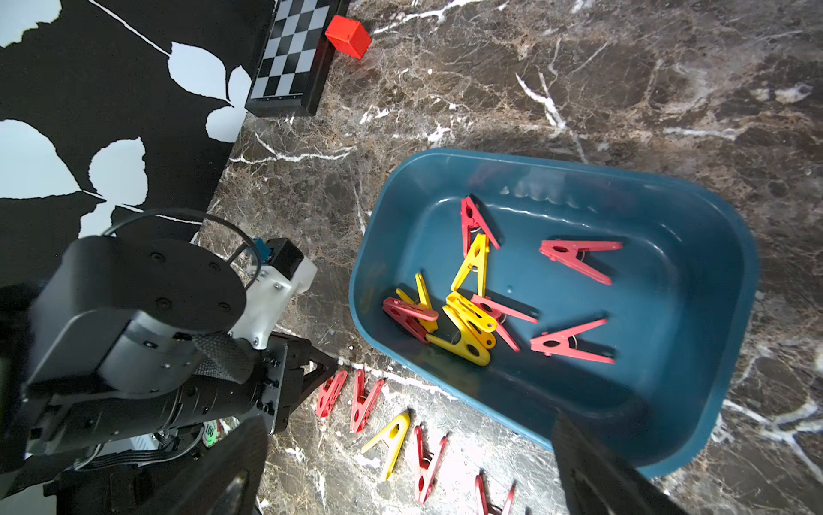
How big is the sideways gap from the hand to the shallow teal-blue plastic storage box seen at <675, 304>, and which way in centimeters? Answer: About 18.8 cm to the right.
How long is a straight line from the fingertips to the red clothespin seen at <561, 251> in centimeters? Answer: The gap is 20.5 cm.
Report the distance the shallow teal-blue plastic storage box lies ahead of the fingertips along the gripper's heading. Report lengths in centimeters. Answer: About 10.9 cm along the axis.
